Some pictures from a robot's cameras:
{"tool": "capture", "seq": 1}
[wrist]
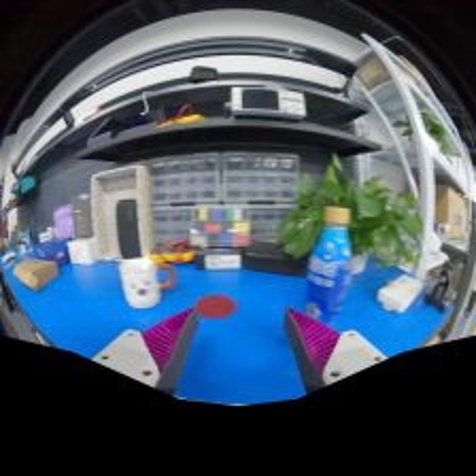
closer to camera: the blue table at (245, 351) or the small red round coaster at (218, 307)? The blue table
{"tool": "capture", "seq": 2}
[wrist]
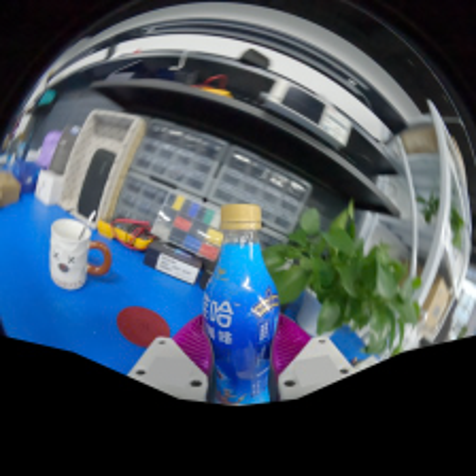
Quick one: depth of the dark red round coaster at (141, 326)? 23.0 centimetres
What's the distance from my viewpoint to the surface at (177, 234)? 47.7 centimetres
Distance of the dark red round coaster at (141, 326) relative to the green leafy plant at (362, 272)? 36.1 centimetres
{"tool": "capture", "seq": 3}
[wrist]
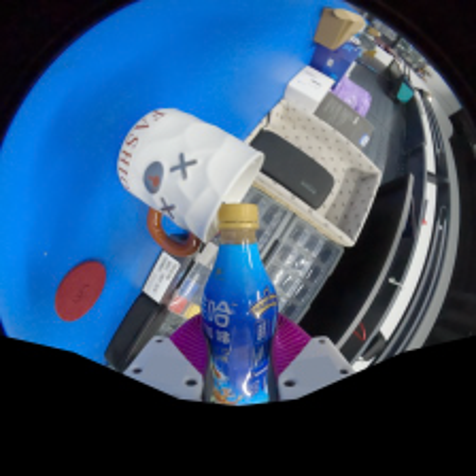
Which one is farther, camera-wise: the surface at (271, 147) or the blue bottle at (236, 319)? The surface at (271, 147)
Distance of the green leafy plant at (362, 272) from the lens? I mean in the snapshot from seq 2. 25.3 centimetres
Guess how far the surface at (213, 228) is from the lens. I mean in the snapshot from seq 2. 49.3 centimetres
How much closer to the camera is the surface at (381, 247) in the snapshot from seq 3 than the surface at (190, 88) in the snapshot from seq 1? 12.3 centimetres
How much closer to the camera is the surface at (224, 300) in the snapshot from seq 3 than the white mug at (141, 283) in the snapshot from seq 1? 22.4 centimetres
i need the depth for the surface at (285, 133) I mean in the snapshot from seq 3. 46.2 centimetres
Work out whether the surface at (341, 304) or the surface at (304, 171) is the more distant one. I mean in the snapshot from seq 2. The surface at (304, 171)
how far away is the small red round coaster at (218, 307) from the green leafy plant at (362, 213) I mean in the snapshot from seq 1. 33.3 centimetres
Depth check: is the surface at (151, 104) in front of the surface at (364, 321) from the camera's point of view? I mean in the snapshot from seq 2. No
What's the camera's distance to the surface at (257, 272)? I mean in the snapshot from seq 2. 10.5 centimetres
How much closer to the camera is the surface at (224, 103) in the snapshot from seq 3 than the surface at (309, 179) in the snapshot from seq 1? 31.8 centimetres
